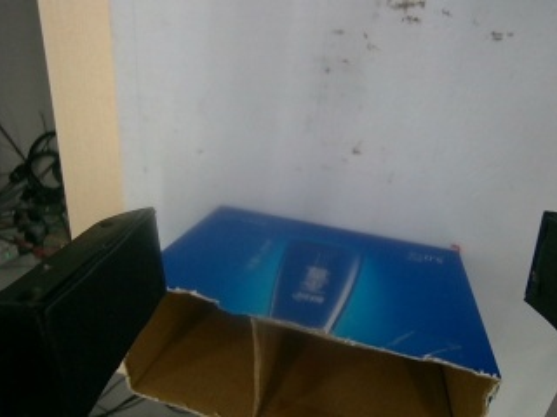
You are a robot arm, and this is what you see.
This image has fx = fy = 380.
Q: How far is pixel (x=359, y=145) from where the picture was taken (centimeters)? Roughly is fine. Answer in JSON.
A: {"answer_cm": 34}
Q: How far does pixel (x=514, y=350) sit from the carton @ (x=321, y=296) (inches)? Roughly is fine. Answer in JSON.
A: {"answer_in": 10}
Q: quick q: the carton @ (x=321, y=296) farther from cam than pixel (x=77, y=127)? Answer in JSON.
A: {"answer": false}
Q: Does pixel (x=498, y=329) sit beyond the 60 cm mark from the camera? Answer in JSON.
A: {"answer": false}
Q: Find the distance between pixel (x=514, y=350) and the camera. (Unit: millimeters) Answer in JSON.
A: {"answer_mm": 375}
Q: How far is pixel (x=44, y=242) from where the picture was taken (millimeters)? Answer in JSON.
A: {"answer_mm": 1504}
